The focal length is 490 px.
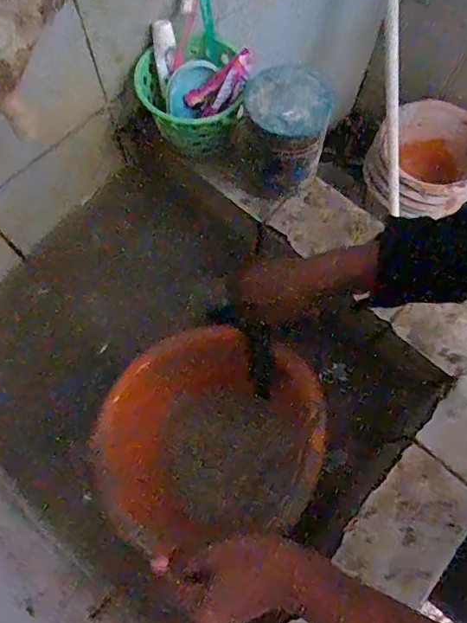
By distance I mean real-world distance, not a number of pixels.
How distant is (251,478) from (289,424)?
73 millimetres

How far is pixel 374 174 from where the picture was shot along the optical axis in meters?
1.065

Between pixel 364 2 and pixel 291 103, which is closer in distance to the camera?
pixel 291 103

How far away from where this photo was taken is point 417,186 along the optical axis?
1.037 meters

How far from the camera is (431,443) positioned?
1.774 feet

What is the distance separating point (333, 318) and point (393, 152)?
22.67 inches

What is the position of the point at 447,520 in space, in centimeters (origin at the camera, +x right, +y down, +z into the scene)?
(22.5, 21.9, 51.2)

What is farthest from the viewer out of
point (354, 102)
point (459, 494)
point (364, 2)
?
point (354, 102)

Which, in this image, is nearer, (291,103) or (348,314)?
(291,103)

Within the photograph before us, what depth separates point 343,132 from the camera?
0.996m

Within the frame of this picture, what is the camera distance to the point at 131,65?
58.4cm

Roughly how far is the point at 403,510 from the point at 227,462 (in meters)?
0.196

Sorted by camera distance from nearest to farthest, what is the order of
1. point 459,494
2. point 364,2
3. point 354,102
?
point 459,494
point 364,2
point 354,102

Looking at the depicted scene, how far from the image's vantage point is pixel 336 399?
1.853 feet

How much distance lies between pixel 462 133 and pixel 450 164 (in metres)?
0.089

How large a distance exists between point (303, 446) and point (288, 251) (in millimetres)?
234

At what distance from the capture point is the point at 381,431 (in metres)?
0.550

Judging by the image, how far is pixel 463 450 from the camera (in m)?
0.534

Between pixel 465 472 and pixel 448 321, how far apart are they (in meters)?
0.171

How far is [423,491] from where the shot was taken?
526mm

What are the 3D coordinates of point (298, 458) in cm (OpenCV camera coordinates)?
(7.4, 16.5, 55.1)

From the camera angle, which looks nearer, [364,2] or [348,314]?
[348,314]

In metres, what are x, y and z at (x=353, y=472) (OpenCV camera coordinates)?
(0.133, 0.178, 0.542)
